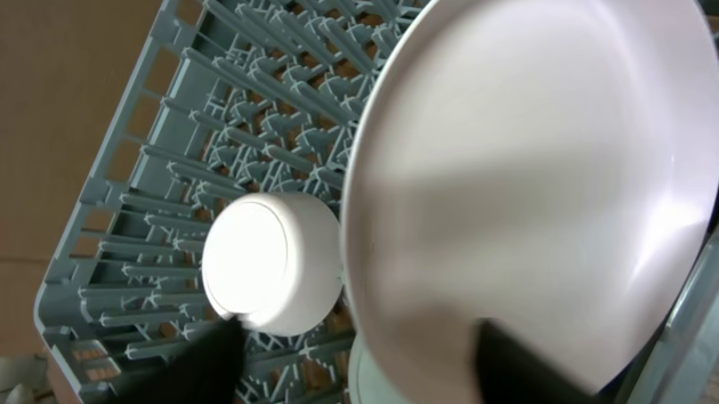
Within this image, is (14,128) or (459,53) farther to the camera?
(14,128)

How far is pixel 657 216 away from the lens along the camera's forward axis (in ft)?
0.527

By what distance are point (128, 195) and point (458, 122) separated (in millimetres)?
397

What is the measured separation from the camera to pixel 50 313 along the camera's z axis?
398 mm

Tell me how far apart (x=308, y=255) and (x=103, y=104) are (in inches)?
14.42

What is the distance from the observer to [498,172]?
6.65 inches

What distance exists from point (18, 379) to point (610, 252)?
2432mm

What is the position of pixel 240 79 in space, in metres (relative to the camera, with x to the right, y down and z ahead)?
(-0.130, -0.133, 0.403)

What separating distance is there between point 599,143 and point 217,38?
42.0 cm

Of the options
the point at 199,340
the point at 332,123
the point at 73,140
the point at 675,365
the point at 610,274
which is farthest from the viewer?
the point at 73,140

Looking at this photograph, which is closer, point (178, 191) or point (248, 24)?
point (248, 24)

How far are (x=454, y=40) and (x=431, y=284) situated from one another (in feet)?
0.339

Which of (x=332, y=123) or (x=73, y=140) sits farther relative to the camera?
(x=73, y=140)

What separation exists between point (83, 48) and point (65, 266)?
9.53 inches

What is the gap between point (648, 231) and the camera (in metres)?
0.162

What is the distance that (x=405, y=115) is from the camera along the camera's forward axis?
0.154 m

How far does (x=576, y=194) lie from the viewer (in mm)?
169

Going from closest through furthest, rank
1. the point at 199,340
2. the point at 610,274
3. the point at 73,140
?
the point at 199,340 < the point at 610,274 < the point at 73,140

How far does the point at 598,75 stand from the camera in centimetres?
15.9

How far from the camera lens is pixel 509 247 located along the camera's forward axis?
17.2 centimetres

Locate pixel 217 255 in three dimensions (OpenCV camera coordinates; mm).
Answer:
(-110, 41, 287)

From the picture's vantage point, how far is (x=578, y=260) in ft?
0.555

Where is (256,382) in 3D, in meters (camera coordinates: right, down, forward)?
(-0.095, 0.166, 0.338)
